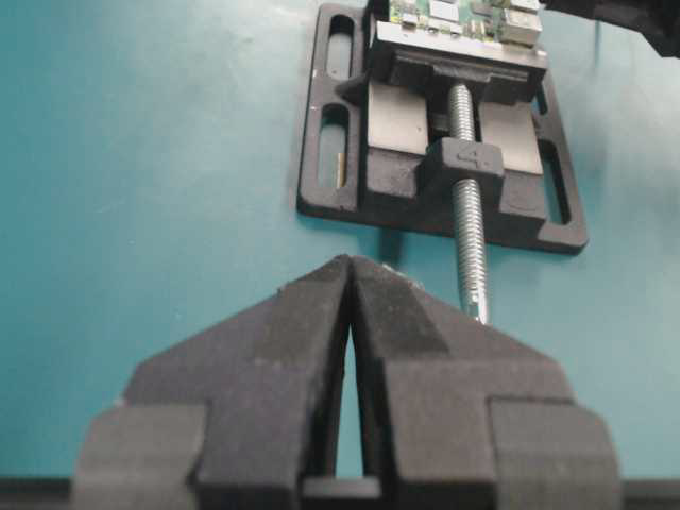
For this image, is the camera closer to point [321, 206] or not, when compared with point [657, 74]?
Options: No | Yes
Yes
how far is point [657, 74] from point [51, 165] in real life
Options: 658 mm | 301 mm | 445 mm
445 mm
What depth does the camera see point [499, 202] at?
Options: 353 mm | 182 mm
353 mm
